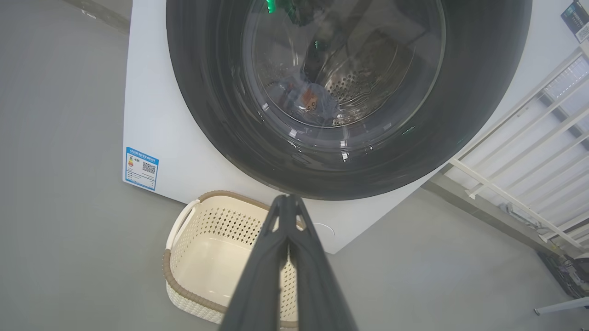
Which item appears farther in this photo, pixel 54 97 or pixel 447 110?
pixel 54 97

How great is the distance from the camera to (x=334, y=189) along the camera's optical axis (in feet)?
1.397

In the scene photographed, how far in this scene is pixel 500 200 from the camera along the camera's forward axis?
138.6 centimetres

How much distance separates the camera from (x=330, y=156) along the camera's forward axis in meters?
0.420

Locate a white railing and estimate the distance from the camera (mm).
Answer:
(519, 161), 1202 mm

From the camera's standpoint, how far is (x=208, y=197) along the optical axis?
1.548ft

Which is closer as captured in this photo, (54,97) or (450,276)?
(54,97)

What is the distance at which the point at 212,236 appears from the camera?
545mm

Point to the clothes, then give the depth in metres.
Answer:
(311, 98), 0.481 metres

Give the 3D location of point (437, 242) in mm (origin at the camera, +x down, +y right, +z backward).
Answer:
(361, 632, -984)

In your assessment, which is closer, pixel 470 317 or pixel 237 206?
pixel 237 206

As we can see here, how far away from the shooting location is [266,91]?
402mm

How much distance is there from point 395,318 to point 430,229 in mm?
575

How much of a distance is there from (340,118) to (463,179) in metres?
1.292

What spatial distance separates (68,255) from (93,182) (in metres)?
0.173

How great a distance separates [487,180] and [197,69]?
163.3cm

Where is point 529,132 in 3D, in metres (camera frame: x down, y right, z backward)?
(-0.149, 1.208, -1.106)

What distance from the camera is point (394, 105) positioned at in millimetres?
393

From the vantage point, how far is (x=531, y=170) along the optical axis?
4.009 ft
